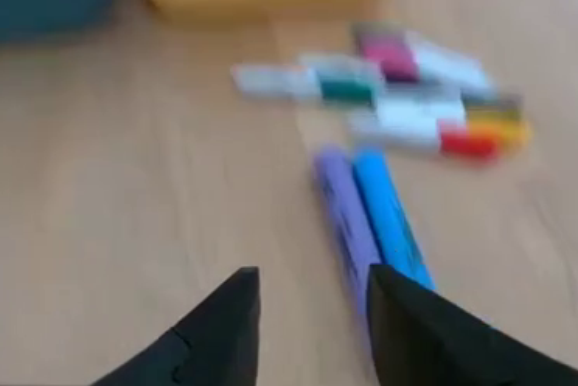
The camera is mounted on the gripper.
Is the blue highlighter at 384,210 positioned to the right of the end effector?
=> yes
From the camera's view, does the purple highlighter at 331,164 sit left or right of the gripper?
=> right
